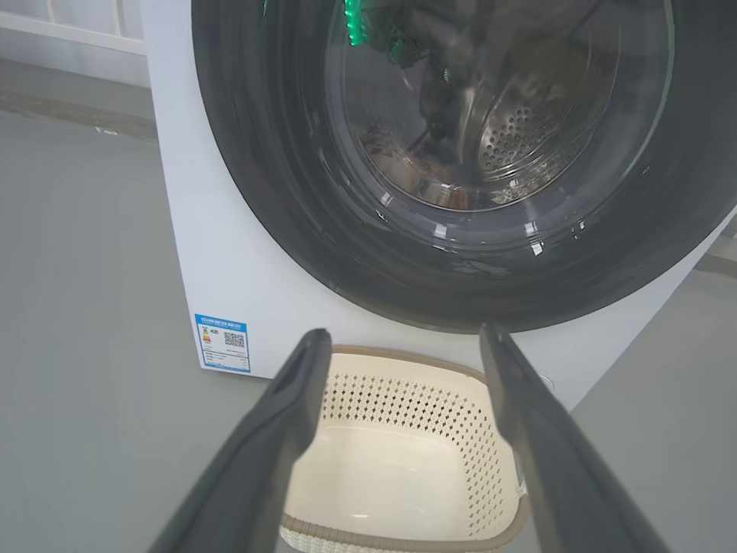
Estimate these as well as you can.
Give me the range from the camera to point x=244, y=134.
(A) 319 mm (B) 1250 mm (C) 2476 mm (D) 631 mm
Answer: A
Estimate depth: point x=526, y=129.
(A) 879 mm (B) 546 mm (C) 211 mm (D) 339 mm
Answer: D
How far is point x=551, y=230 from me, looking through this camera?
(A) 733 mm (B) 375 mm
Answer: B
what depth is point x=207, y=423 at
(A) 238 mm (B) 349 mm (C) 512 mm (D) 162 mm
Answer: C
How much further from the camera does point x=236, y=210 appear to be than point x=312, y=91?
(A) 157 mm (B) 36 mm (C) 75 mm
Answer: C
